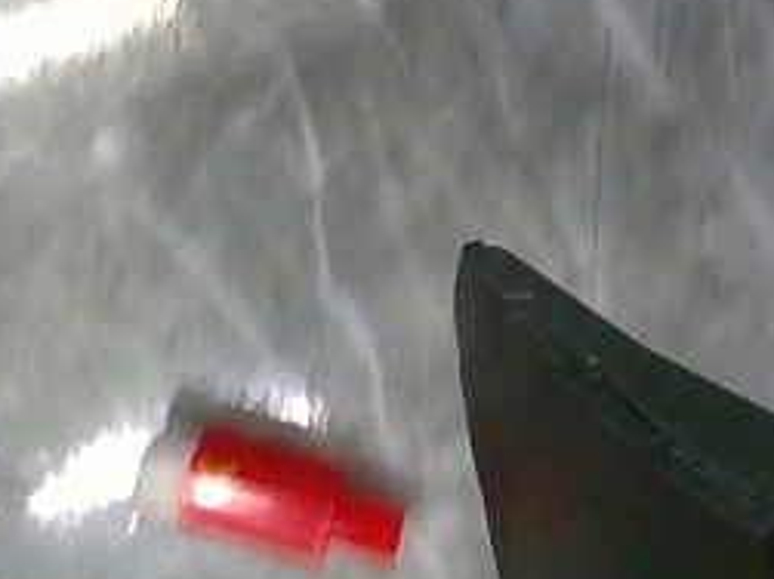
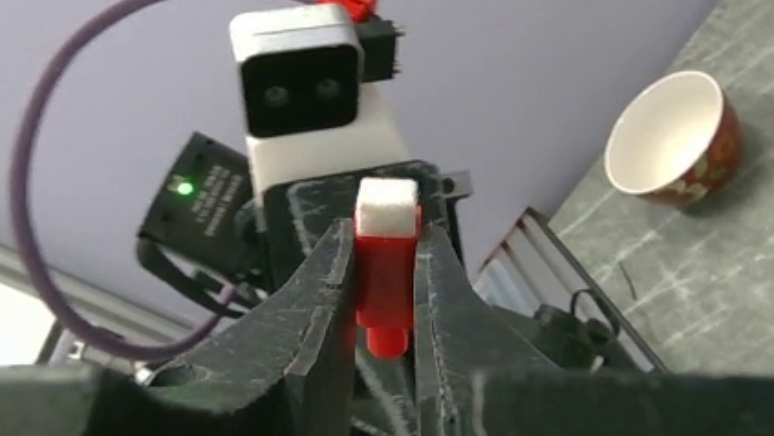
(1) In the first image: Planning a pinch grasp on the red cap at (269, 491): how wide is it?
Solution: 1.7 centimeters
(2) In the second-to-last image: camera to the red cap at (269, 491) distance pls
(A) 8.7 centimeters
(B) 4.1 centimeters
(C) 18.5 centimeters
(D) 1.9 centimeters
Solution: C
